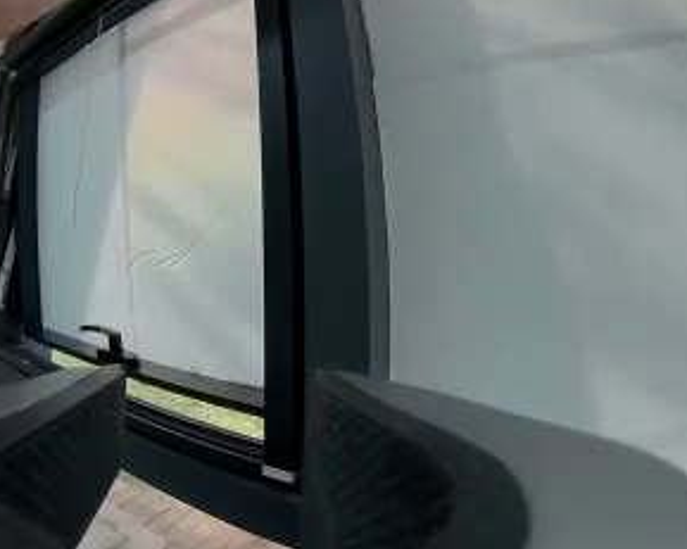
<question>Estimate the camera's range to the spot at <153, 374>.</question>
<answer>Its depth is about 520 mm.</answer>
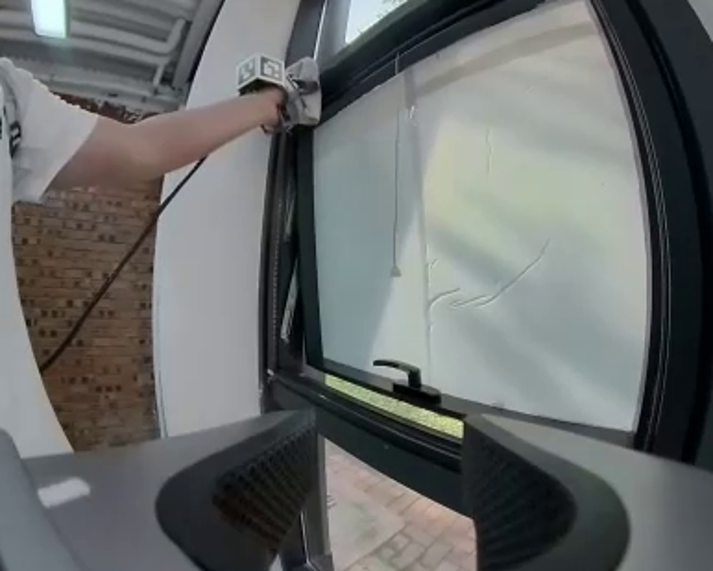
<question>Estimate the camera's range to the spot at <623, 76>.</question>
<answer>Its depth is about 218 mm.</answer>
